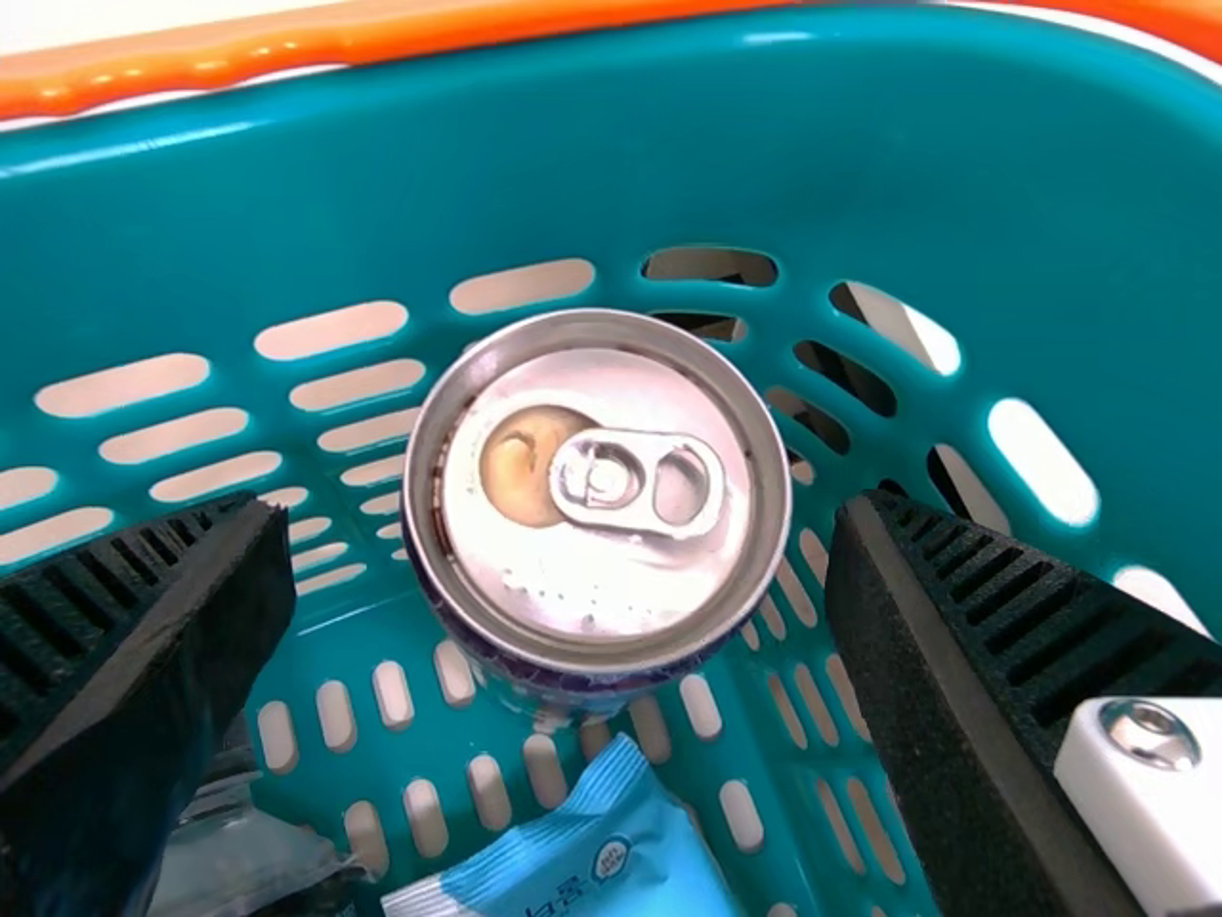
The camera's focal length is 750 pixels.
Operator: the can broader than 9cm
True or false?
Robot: False
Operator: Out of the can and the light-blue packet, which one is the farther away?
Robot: Probably the light-blue packet.
